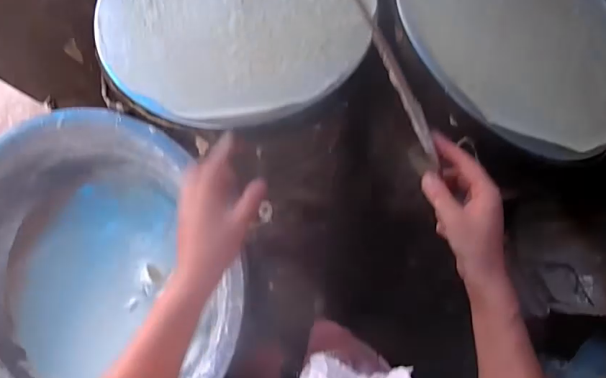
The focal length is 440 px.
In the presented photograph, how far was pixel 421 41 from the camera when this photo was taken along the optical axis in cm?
51.1

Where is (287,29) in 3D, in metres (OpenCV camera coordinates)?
(-0.009, -0.193, 0.518)

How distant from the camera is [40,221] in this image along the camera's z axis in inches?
29.27

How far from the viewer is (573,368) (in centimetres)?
90.4

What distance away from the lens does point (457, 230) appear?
0.383 meters

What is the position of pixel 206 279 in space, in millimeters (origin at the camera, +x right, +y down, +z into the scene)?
(-86, 82, 386)

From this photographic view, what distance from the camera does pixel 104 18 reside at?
0.534 m

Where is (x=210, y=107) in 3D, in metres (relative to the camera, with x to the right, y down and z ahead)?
(-0.104, -0.096, 0.505)

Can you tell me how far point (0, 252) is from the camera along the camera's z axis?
27.07 inches

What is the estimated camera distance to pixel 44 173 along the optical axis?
2.238 feet

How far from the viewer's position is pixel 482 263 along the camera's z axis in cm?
37.5

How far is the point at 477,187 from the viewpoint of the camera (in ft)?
1.304
